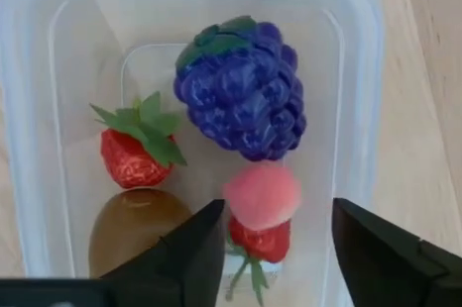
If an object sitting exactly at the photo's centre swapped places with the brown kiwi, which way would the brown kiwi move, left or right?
right

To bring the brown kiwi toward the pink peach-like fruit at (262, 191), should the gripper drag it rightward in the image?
yes

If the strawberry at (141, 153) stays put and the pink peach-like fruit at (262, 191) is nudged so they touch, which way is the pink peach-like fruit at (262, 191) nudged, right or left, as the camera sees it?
left

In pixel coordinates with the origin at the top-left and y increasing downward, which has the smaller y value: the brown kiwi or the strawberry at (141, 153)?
the strawberry

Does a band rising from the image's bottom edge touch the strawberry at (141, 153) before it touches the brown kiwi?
no

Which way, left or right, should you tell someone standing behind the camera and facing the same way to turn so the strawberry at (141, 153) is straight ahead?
left

